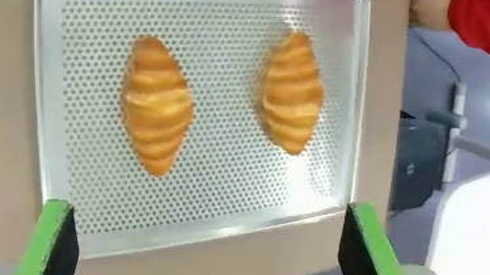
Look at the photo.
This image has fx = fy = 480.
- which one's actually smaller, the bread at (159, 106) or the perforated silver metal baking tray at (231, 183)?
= bread
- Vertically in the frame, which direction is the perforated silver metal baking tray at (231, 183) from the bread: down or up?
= down
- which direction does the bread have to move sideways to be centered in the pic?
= right
